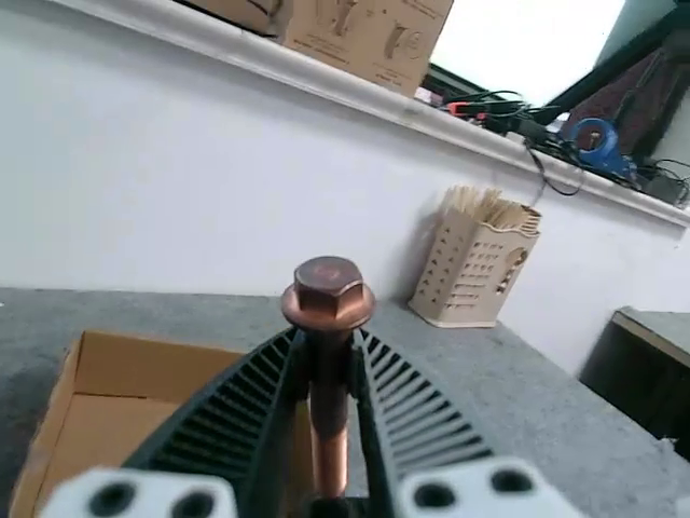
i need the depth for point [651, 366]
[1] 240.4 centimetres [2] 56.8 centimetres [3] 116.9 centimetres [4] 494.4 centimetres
[3] 116.9 centimetres

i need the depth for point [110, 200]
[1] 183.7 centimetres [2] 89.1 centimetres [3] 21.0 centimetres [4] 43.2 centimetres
[4] 43.2 centimetres

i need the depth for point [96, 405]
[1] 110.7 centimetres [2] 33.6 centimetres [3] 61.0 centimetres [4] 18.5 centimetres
[2] 33.6 centimetres

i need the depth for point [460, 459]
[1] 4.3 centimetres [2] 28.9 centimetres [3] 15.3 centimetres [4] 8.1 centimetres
[4] 8.1 centimetres

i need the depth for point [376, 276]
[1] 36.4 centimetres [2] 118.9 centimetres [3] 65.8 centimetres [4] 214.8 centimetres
[3] 65.8 centimetres

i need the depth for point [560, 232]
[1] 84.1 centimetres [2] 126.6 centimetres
[1] 84.1 centimetres

